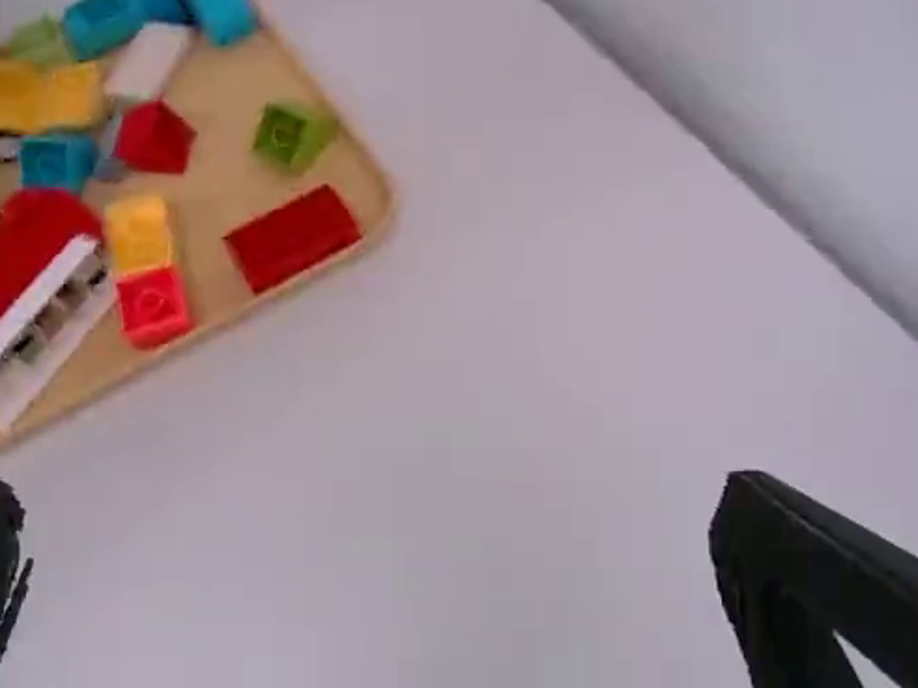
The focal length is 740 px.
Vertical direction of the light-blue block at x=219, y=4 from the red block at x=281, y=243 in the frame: up
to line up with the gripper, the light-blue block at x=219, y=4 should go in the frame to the right.
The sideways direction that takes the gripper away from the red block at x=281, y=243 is right.
